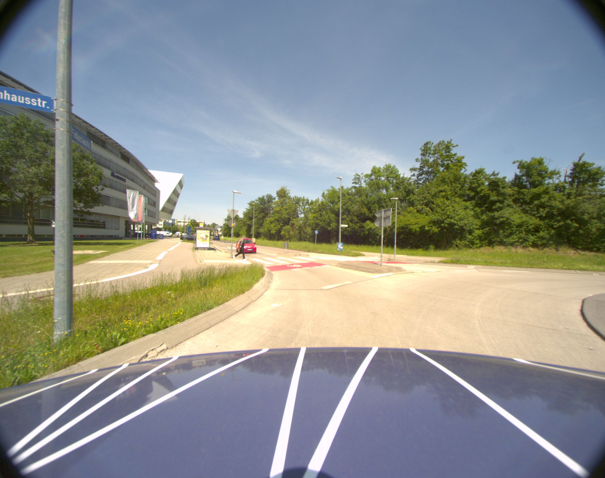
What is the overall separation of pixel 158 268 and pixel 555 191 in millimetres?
34892

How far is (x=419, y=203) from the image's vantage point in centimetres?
2921

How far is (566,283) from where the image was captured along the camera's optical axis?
28.7ft

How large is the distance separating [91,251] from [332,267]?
17697 mm

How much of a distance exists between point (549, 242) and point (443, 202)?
9841 mm

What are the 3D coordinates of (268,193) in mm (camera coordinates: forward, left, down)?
(77531, 12974, -17322)

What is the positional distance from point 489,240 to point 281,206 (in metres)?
50.3

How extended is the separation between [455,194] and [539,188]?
23.2ft

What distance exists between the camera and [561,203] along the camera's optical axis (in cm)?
2039

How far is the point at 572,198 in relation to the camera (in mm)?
19463

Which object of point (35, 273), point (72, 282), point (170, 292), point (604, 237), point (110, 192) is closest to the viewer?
point (170, 292)

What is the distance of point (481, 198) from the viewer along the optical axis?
25.7 m

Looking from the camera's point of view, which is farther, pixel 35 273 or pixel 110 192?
pixel 110 192

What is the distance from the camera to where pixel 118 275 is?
831cm

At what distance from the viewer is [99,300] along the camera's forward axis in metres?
4.57

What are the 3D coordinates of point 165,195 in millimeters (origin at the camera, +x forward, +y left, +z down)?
(78458, 51004, -17046)

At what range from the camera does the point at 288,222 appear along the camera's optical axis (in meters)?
61.9

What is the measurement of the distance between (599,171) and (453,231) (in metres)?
12.4

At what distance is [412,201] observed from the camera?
29.3m

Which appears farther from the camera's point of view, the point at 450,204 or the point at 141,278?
the point at 450,204

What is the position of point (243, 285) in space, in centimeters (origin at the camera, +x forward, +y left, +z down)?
(634, 180, 133)

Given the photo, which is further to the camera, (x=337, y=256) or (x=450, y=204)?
(x=450, y=204)

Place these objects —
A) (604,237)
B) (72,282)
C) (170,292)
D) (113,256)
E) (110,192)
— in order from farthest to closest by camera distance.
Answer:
(110,192), (604,237), (113,256), (72,282), (170,292)
